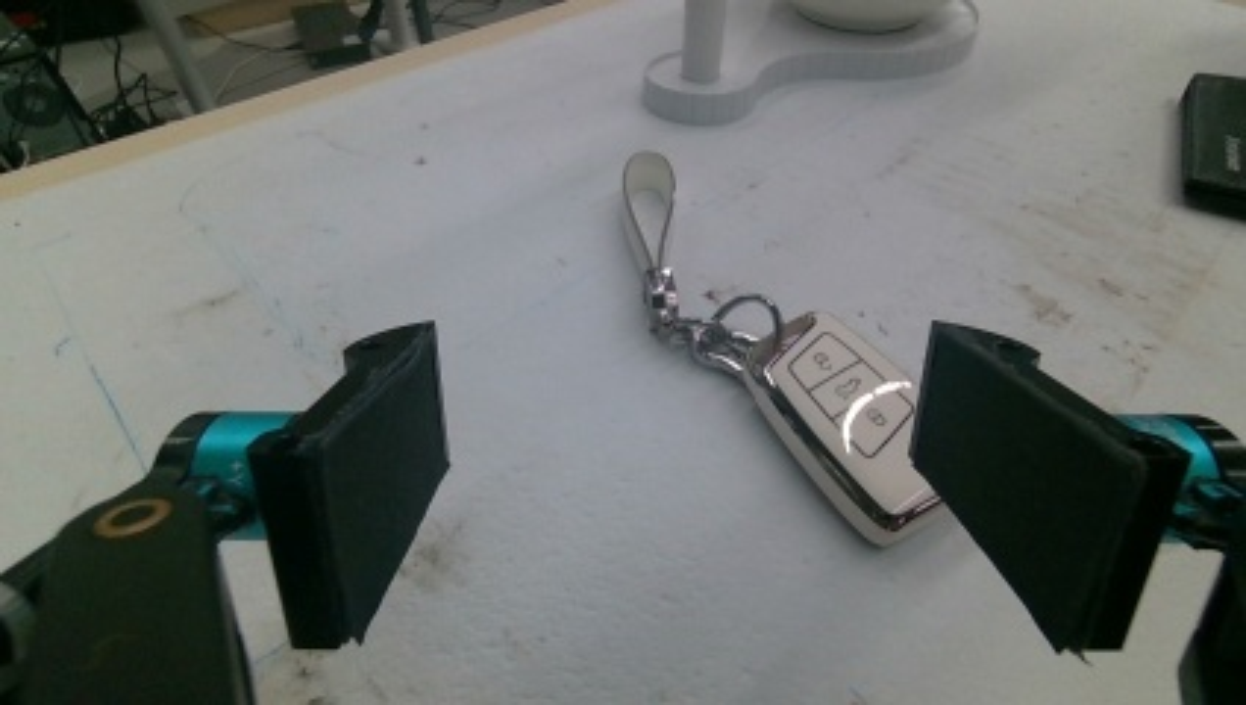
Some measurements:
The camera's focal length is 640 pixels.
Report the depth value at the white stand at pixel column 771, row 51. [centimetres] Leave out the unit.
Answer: 34.1
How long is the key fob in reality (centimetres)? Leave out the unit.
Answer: 6.4
